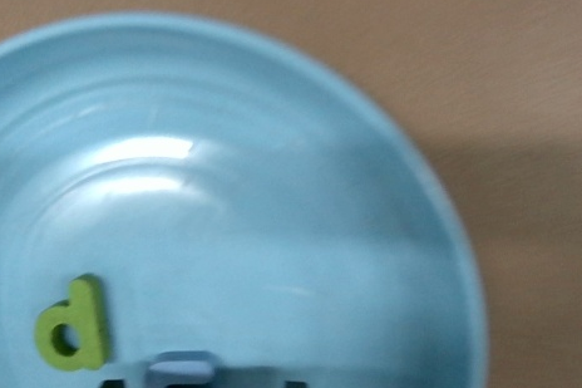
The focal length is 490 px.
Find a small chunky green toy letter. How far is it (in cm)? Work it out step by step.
Pixel: (80, 313)
Endpoints: (35, 328), (106, 320)
Span in the image = √((106 - 35)² + (328 - 320)²) = 71 px
Physical span ≈ 2.5 cm
Depth = focal length · physical span / span in the image = 490 · 2.5 / 71 = 17.3 cm
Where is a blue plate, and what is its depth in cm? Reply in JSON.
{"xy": [177, 158], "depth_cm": 15.7}
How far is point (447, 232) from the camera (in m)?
0.131
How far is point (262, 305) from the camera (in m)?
0.163
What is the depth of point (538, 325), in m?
0.158
